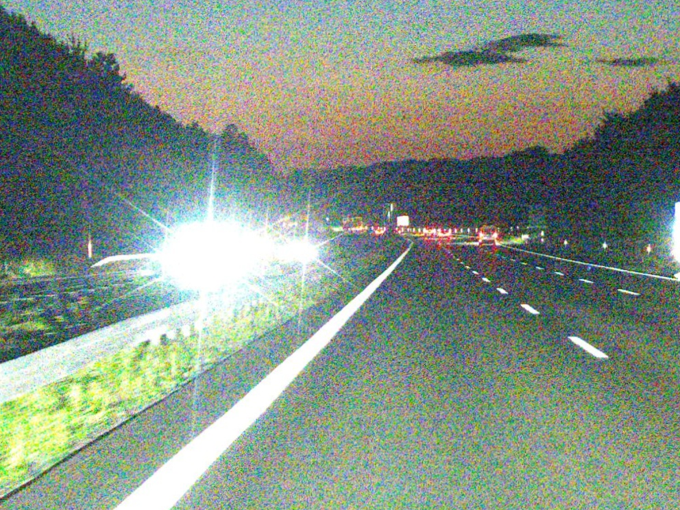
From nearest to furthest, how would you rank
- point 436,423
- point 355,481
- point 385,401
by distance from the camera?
1. point 355,481
2. point 436,423
3. point 385,401

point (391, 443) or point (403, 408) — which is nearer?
point (391, 443)

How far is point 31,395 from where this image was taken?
675 inches

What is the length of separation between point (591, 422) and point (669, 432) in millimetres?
1305

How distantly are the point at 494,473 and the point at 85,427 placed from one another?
3505mm

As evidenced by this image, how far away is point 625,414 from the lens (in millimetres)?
21015

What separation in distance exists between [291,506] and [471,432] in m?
5.26

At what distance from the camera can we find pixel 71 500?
13964 mm

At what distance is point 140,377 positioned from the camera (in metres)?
23.5

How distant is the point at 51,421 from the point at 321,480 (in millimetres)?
3086

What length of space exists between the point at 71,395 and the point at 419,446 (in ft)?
14.1

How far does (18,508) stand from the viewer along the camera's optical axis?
1430 centimetres

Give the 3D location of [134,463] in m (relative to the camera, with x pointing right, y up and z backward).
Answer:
(-1.41, -1.42, -16.20)

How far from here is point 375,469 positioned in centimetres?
1596

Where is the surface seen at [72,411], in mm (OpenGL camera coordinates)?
(-2123, -1234, -18740)

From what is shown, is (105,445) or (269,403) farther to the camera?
(269,403)

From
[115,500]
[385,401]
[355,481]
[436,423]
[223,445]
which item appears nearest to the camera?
[115,500]

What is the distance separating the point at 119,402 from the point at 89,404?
0.60 meters

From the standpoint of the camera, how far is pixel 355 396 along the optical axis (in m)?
23.3

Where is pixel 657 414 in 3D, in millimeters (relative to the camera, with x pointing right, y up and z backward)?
(2867, -1430, -21075)

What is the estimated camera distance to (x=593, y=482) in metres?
15.1

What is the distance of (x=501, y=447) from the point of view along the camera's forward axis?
1780 centimetres

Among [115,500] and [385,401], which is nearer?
[115,500]
